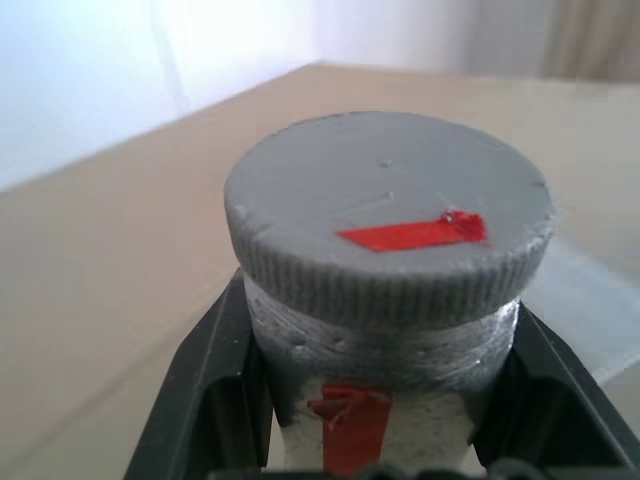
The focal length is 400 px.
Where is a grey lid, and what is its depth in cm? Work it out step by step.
Position in the image: (332, 174)
Edge pixels: (228, 220), (551, 220)
Size in pixels = 551 - 228 = 323 px
True size ≈ 4.6 cm
Depth = focal length * true size / size in pixels = 400 * 4.6 / 323 = 5.7 cm
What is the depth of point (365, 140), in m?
0.068
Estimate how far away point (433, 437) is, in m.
0.065
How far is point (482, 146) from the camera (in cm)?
6.7
